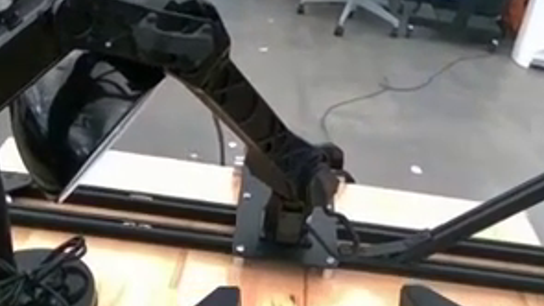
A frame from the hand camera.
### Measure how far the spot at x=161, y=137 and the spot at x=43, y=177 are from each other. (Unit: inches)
They're about 82.9 inches apart.

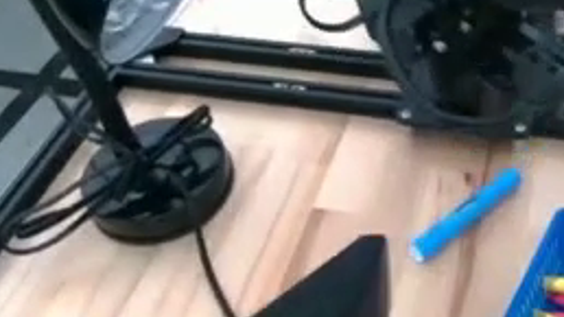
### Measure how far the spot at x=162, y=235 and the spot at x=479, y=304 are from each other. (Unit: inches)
They're about 10.6 inches apart.

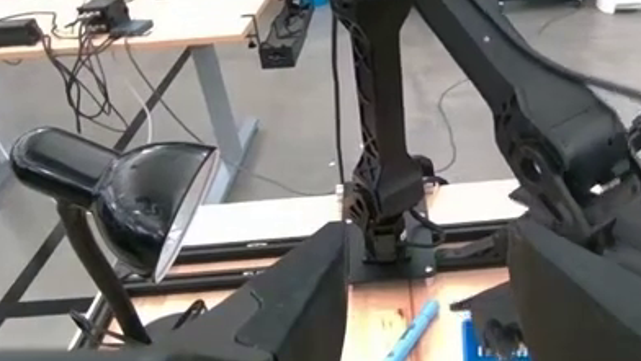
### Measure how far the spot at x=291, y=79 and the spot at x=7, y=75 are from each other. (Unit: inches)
They're about 78.8 inches apart.

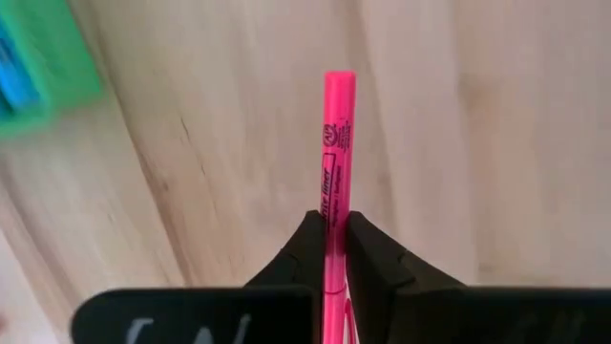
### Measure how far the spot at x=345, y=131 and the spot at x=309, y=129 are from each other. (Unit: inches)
They're about 3.3 inches apart.

